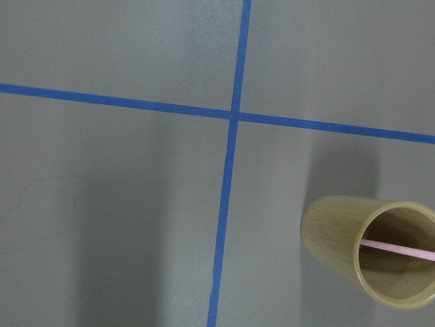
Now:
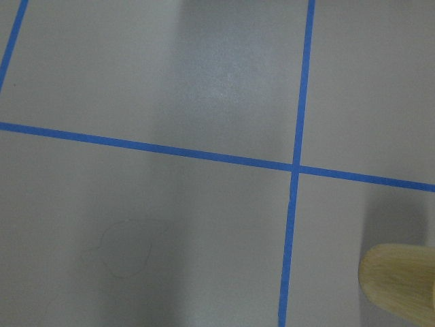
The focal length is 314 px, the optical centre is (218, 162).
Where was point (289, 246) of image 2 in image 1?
[226, 200]
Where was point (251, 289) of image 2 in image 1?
[184, 246]
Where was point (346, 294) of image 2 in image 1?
[287, 249]
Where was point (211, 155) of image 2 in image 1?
[138, 103]
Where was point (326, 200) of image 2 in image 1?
[268, 150]
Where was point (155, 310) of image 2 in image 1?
[82, 269]
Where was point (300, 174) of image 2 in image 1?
[239, 122]
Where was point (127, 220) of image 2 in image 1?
[47, 177]
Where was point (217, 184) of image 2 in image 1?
[146, 135]
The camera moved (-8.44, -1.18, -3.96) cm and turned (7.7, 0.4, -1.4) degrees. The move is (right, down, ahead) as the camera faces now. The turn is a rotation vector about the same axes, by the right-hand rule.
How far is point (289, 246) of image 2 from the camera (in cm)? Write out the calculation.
Same point in image 1: (226, 200)
Lens distortion: small
Corrected for the turn = (226, 200) rotated by (-7.7, -0.4, 1.4) degrees = (223, 244)
Disparity in x = 223 - 289 = -66 px
Pixels from centre = 223 - 218 = 5 px
Depth = (focal length * move right - pixels from centre * move ahead) / disparity = (314 * (-8.44) - 5 * (-3.96)) / (-66) = (-2650.16 - (-19.8)) / (-66) = -2630.36 / (-66) = 39.9 cm
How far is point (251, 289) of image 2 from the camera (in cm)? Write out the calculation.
Same point in image 1: (184, 246)
Lens distortion: small
Corrected for the turn = (184, 246) rotated by (-7.7, -0.4, 1.4) degrees = (177, 292)
Disparity in x = 177 - 251 = -74 px
Pixels from centre = 177 - 218 = -41 px
Depth = (focal length * move right - pixels from centre * move ahead) / disparity = (314 * (-8.44) - (-41) * (-3.96)) / (-74) = (-2650.16 - 162.36) / (-74) = -2812.52 / (-74) = 38.0 cm
